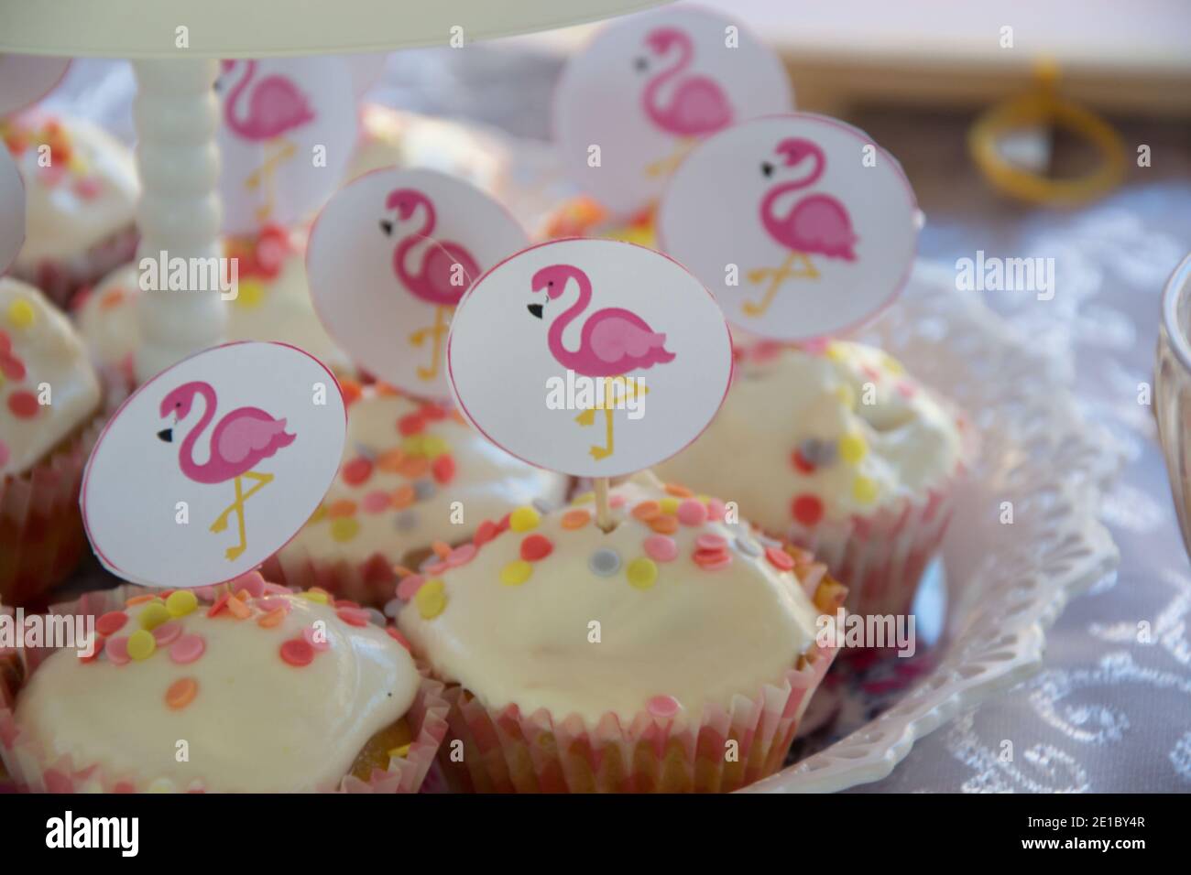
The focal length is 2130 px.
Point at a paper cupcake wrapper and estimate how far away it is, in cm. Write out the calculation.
Pixel: (628, 747)
Endpoints: (439, 761), (796, 729)
Apparent span = √((796 − 439)² + (761 − 729)²) = 358 px
Physical span ≈ 6.0 cm
Distance = focal length × physical span ÷ apparent span = 2130 × 6.0 ÷ 358 = 35.7 cm
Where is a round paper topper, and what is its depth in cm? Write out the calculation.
Pixel: (590, 357)
Endpoints: (447, 351), (730, 362)
Apparent span = √((730 − 447)² + (362 − 351)²) = 283 px
Physical span ≈ 4.6 cm
Distance = focal length × physical span ÷ apparent span = 2130 × 4.6 ÷ 283 = 34.6 cm
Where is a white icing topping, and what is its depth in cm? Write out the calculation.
Pixel: (635, 621)
Endpoints: (399, 625), (817, 614)
Apparent span = √((817 − 399)² + (625 − 614)²) = 418 px
Physical span ≈ 7.0 cm
Distance = focal length × physical span ÷ apparent span = 2130 × 7.0 ÷ 418 = 35.7 cm
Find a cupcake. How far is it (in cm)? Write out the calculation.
Pixel: (623, 648)
Endpoints: (420, 655), (826, 637)
Apparent span = √((826 − 420)² + (655 − 637)²) = 406 px
Physical span ≈ 6.9 cm
Distance = focal length × physical span ÷ apparent span = 2130 × 6.9 ÷ 406 = 36.2 cm
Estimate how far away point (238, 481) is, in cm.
34.1
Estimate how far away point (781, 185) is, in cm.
40.7
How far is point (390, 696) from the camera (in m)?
0.345
